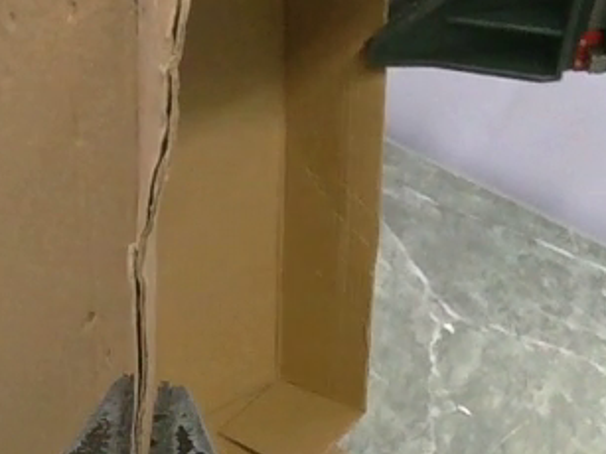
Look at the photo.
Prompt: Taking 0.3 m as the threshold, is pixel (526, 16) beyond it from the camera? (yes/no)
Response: Yes

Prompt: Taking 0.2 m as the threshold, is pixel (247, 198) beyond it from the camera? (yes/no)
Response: Yes

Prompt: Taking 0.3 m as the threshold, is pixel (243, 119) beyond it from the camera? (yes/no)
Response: Yes

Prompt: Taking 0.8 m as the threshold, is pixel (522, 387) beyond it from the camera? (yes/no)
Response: No

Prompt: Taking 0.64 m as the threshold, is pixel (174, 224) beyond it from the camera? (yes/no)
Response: No

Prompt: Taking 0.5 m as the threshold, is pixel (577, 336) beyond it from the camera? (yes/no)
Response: Yes

